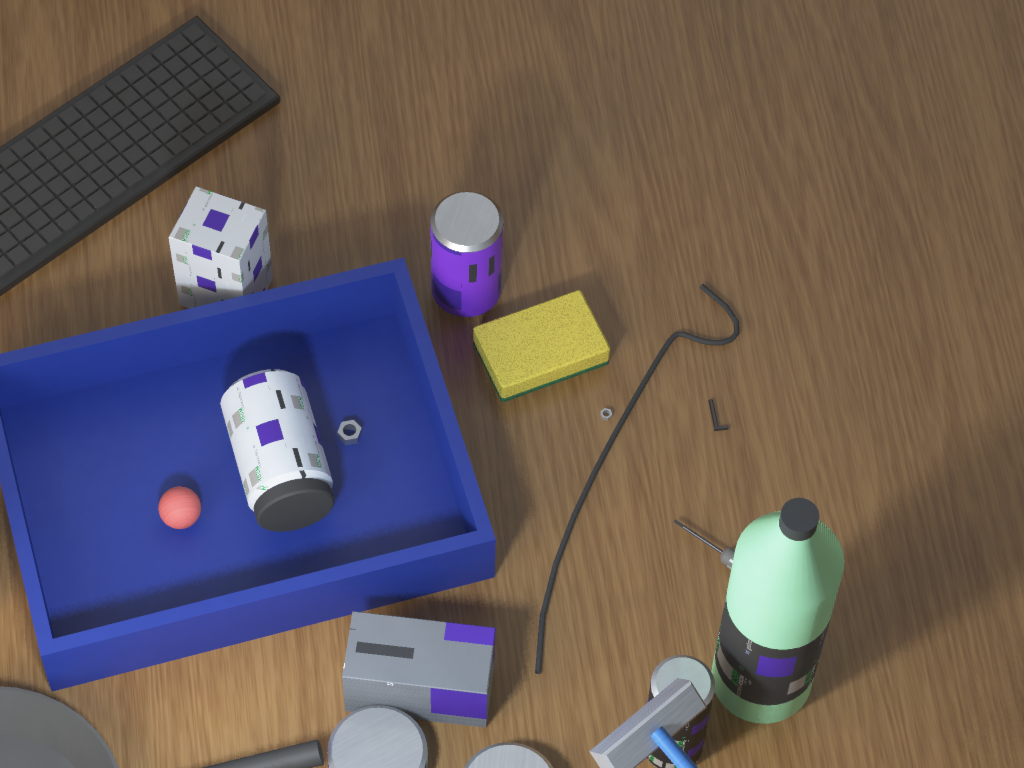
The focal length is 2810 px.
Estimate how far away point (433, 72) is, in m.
2.772
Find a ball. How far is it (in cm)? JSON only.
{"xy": [179, 507], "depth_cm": 248.5}
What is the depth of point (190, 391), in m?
2.584
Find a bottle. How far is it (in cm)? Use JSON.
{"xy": [776, 613], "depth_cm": 224.4}
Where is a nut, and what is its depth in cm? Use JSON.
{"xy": [348, 426], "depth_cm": 256.3}
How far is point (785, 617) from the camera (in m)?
2.247
